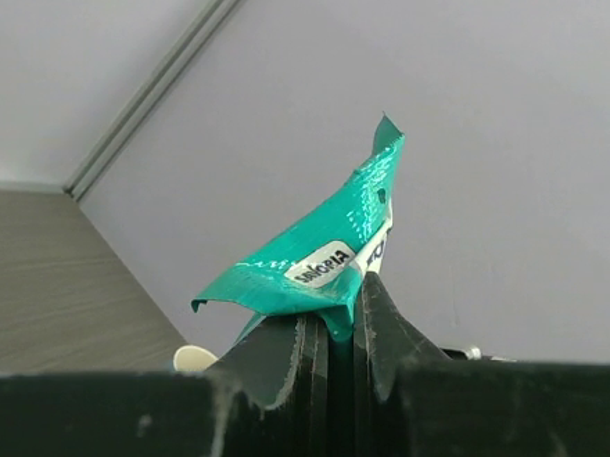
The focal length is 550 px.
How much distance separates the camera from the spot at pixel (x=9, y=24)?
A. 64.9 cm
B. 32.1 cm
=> A
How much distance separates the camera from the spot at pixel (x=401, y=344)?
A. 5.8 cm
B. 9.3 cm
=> B
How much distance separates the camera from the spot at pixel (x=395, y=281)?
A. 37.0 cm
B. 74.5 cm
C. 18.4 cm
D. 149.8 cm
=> B
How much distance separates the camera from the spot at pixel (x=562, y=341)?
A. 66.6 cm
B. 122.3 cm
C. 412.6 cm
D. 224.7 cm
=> A
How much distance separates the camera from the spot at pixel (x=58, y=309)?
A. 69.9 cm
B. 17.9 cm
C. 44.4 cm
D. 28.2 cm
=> A
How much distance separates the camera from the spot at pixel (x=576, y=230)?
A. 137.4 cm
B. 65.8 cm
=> B
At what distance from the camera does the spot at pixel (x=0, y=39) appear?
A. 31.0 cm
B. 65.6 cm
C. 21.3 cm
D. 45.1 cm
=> B
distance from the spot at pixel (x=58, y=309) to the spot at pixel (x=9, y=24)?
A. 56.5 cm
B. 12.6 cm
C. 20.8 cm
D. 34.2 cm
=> D
